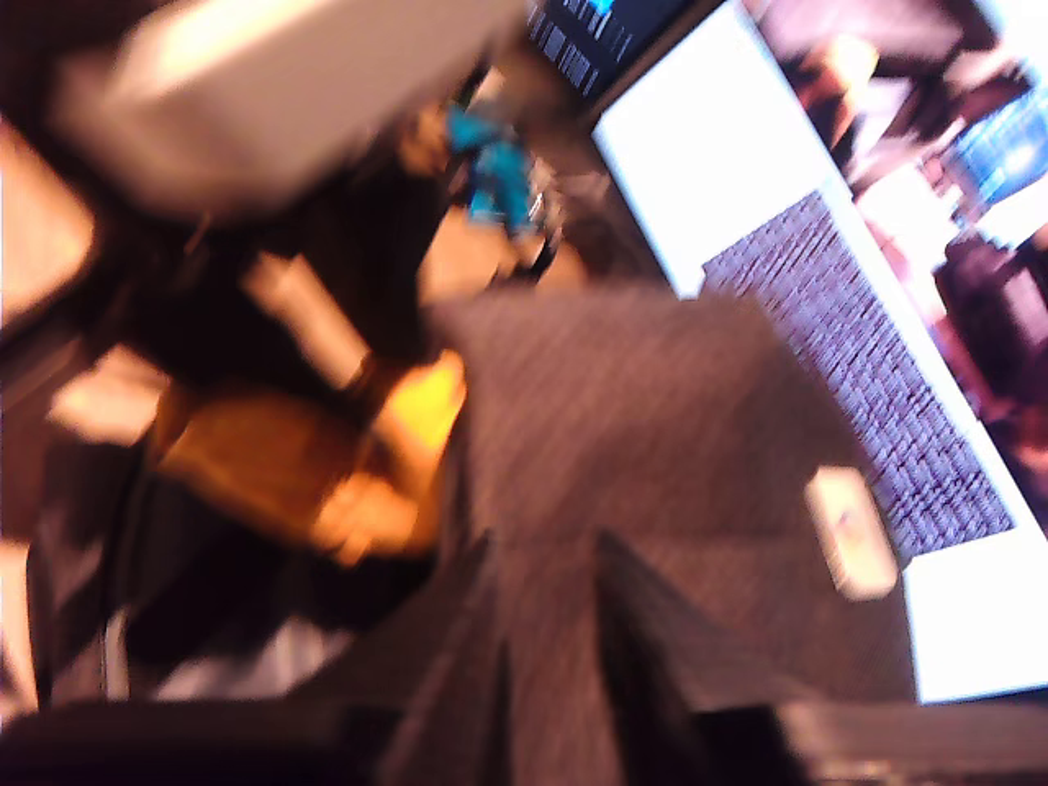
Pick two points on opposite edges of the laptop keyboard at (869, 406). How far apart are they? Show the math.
Real span ≈ 26.5 cm
Edges: (756, 232), (958, 542)
Span in pixels = sqrt((958 - 756)^2 + (542 - 232)^2) = 370 px
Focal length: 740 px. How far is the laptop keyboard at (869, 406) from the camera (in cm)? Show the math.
Distance = focal length * real span / span in pixels = 740 * 26.5 / 370 = 53.0 cm
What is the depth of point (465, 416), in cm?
20.9
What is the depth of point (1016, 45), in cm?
45.3
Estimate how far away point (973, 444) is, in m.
0.504
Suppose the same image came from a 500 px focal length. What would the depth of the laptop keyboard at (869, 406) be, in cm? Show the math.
Distance = focal length * real span / span in pixels = 500 * 26.5 / 370 = 35.8 cm
